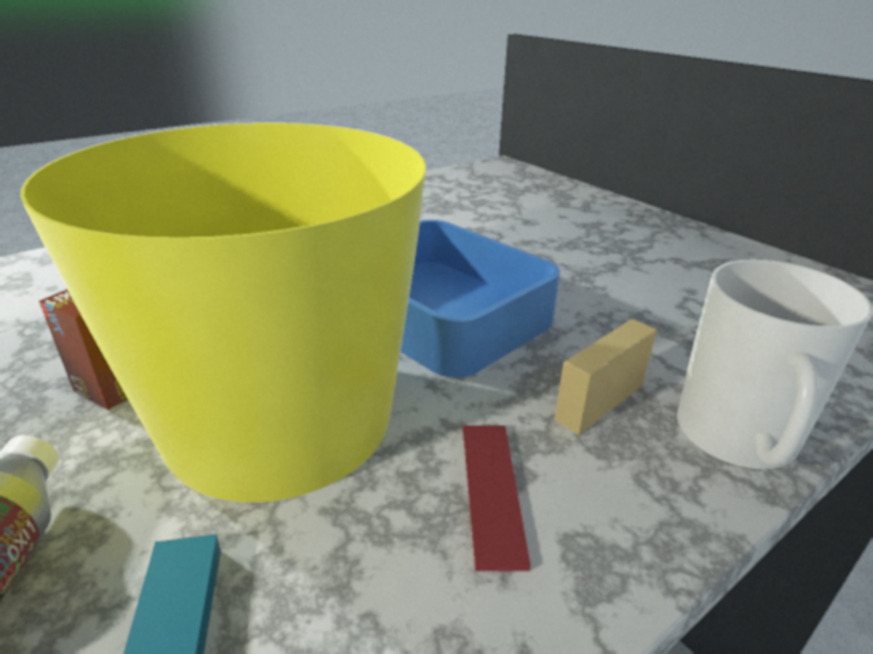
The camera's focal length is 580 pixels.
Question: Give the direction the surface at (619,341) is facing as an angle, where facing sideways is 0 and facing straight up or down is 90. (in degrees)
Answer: 90

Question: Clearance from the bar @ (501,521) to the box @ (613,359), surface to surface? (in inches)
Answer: 1.6

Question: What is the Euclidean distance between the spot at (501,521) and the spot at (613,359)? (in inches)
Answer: 5.7

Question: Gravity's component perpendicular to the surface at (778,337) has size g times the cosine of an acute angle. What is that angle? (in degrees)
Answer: 89

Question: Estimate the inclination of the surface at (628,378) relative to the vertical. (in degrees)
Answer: 0

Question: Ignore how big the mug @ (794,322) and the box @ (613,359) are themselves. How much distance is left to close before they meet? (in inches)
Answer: 1.2

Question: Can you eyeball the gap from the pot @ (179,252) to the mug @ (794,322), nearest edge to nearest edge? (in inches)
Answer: 7.8

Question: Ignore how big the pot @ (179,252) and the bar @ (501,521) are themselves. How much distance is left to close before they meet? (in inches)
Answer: 2.1

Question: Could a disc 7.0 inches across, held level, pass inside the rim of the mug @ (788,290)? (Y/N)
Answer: N

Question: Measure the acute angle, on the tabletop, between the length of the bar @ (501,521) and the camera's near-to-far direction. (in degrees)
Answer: 2

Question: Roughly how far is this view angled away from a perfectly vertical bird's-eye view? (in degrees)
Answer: 58

